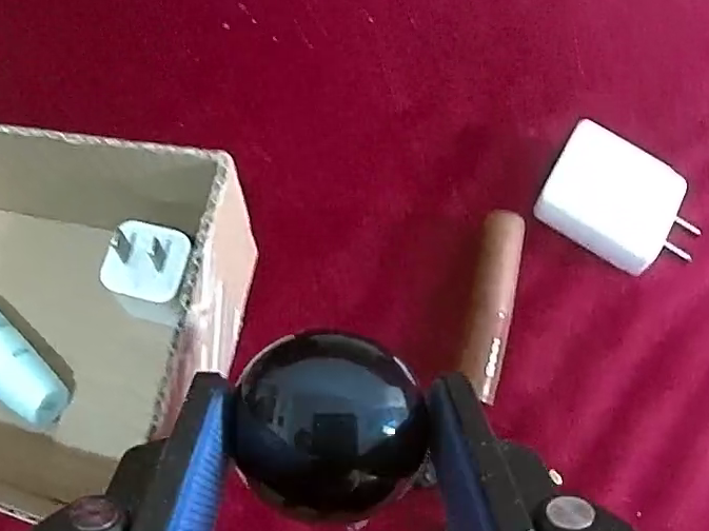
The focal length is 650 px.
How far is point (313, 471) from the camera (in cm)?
10.3
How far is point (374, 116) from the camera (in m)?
0.277
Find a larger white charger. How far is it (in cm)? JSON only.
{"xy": [614, 210], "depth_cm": 22.7}
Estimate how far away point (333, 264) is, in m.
0.250
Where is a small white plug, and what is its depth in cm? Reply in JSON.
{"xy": [144, 275], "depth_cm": 21.2}
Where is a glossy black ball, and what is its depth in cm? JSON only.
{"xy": [333, 425], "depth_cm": 10.4}
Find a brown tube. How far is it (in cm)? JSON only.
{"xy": [491, 301], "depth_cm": 22.7}
